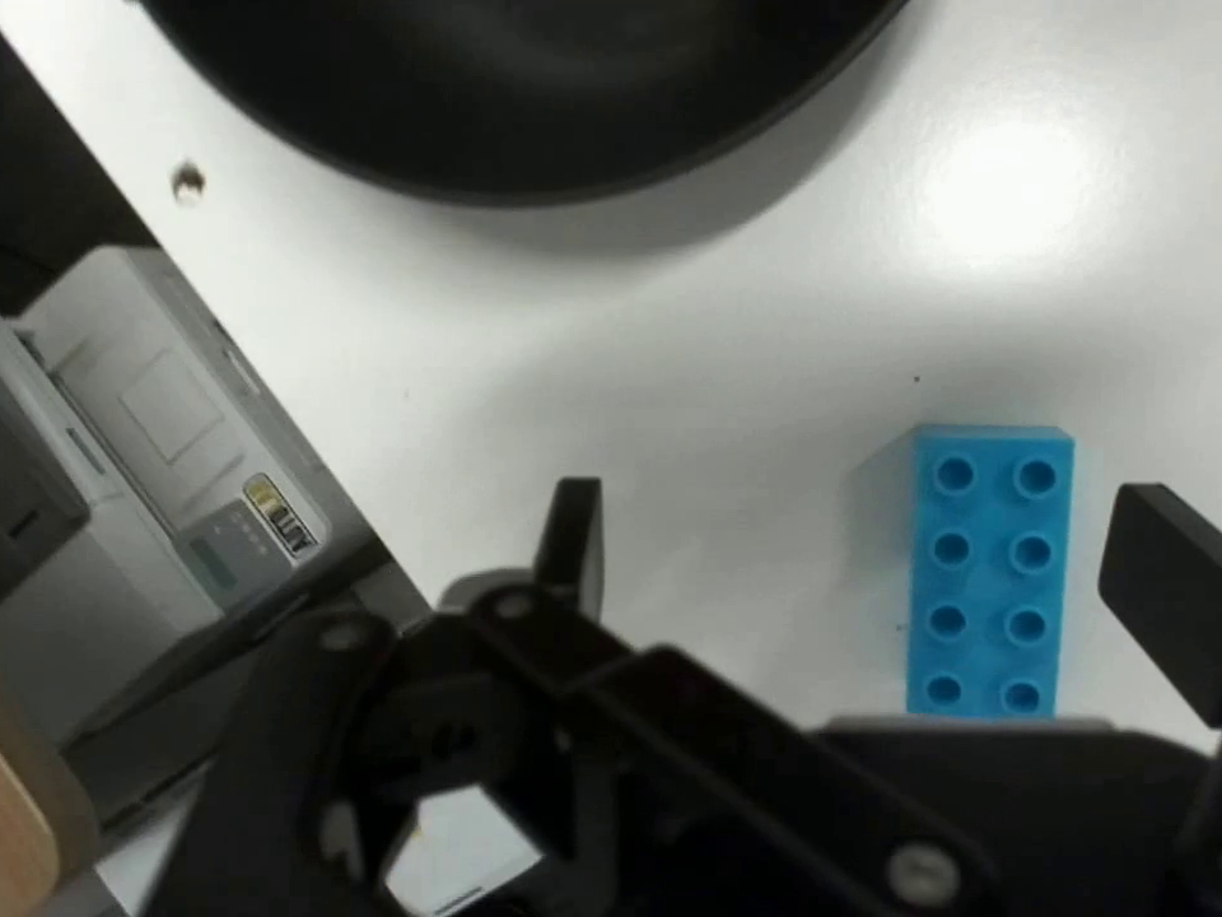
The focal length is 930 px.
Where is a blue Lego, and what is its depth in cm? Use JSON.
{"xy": [989, 572], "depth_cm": 20.3}
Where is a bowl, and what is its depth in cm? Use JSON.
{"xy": [525, 142], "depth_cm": 18.9}
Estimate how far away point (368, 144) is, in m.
0.172
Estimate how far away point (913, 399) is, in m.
0.219
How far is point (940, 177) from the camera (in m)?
0.210
